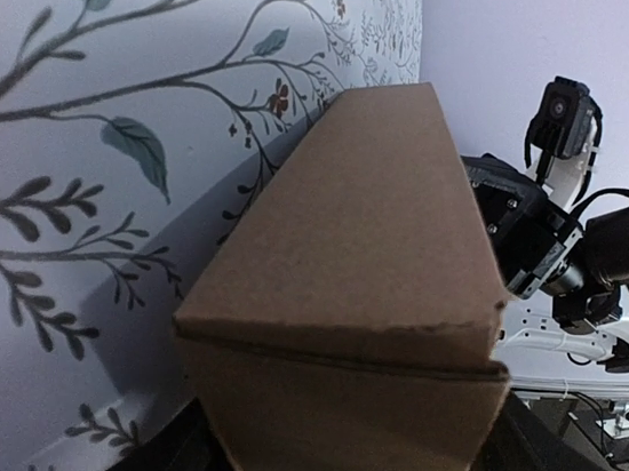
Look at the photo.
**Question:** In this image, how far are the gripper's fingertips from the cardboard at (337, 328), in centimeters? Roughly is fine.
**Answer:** approximately 5 centimeters

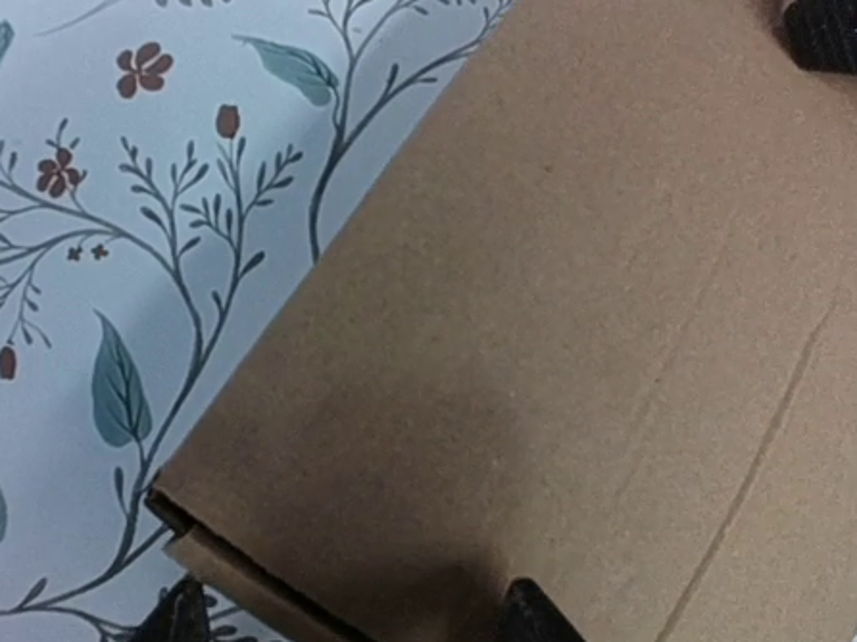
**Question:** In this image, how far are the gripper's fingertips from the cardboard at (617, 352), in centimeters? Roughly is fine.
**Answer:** approximately 6 centimeters

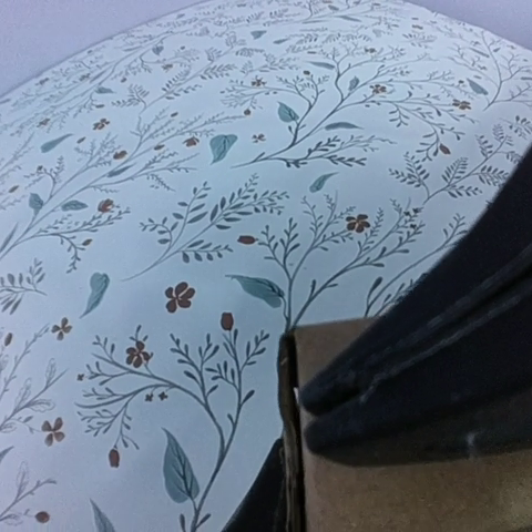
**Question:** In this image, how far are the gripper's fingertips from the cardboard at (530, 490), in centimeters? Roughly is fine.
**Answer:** approximately 6 centimeters

